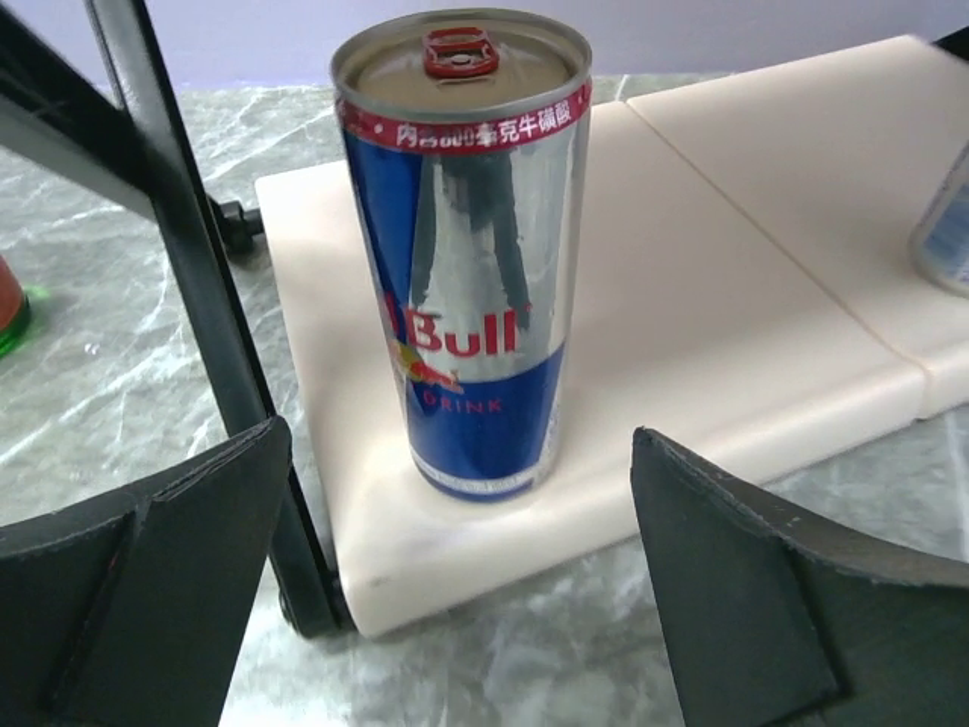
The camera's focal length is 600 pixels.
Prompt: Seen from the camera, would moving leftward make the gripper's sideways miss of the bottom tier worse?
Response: yes

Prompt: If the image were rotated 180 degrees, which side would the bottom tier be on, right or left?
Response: left

